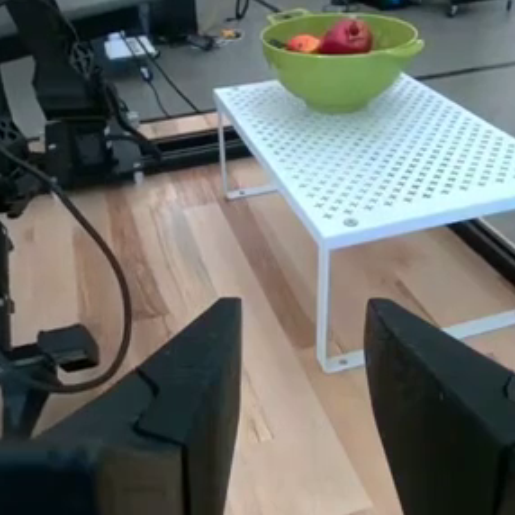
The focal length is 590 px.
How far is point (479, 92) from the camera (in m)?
3.463
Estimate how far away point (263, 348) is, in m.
0.502
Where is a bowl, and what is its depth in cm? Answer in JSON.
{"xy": [334, 81], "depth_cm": 52.9}
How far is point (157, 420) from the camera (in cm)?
6.1
